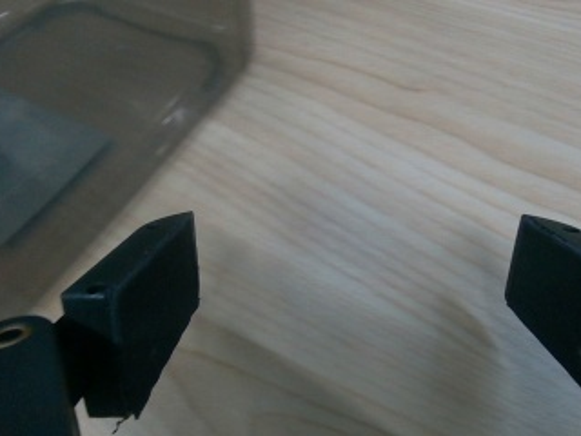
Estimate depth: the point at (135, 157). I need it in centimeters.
about 14.8 cm
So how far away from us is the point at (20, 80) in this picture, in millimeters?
about 175 mm
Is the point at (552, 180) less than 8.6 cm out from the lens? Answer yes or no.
no
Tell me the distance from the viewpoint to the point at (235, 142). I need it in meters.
about 0.148 m
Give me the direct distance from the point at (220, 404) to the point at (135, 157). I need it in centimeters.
about 9.2 cm
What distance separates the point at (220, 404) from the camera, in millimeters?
about 103 mm
